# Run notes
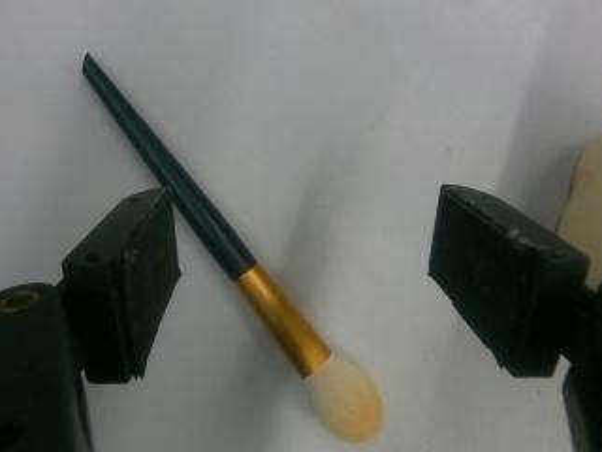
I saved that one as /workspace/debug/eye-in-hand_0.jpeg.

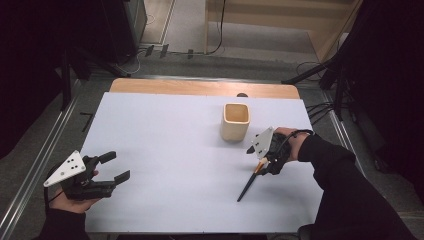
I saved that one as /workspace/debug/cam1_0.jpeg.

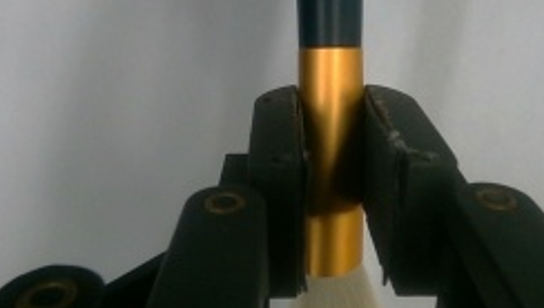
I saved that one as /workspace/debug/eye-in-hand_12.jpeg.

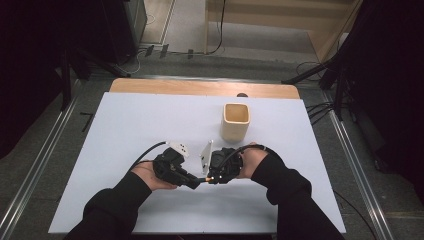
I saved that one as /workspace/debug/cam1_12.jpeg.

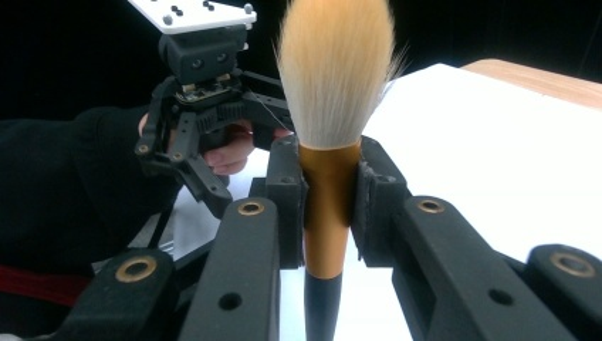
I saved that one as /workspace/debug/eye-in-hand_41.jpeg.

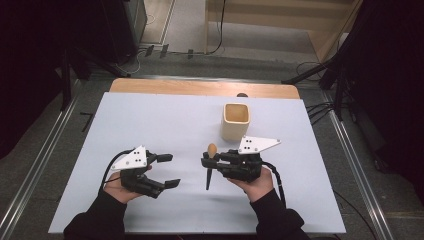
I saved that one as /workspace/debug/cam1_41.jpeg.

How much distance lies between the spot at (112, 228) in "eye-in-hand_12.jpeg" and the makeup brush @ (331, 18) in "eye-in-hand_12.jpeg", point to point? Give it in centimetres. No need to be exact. about 11 cm
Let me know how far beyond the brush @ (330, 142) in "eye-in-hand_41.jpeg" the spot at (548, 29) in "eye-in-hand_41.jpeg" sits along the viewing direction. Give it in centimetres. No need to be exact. about 104 cm
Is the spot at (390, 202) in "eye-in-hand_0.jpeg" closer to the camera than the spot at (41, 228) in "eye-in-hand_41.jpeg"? yes
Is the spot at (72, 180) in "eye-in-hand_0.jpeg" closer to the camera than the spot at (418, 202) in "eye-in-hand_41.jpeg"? no
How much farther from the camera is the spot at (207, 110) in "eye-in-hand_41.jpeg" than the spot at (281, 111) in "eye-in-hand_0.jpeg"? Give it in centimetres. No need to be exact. 6 cm
